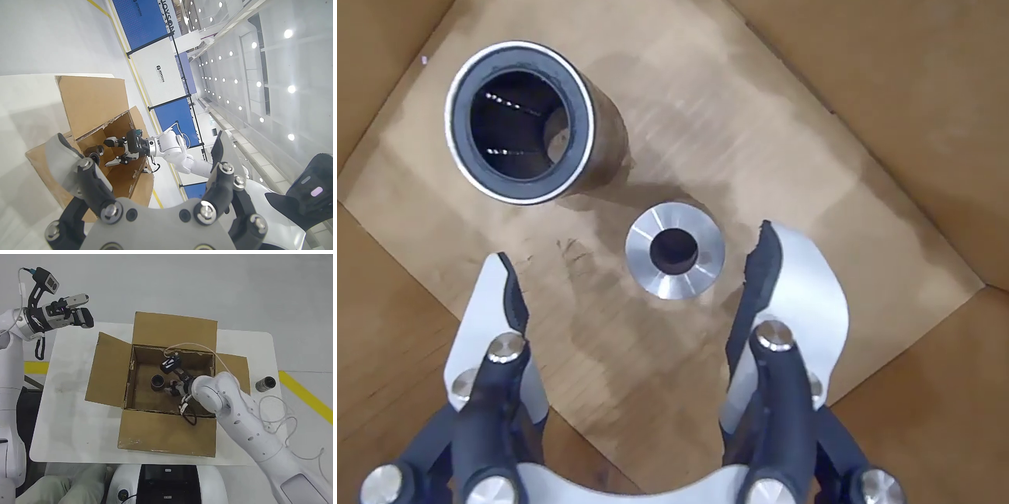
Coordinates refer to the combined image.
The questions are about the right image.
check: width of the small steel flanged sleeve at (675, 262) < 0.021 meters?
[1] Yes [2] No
2
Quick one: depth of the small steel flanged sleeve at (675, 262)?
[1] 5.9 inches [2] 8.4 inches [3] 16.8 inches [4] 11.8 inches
1
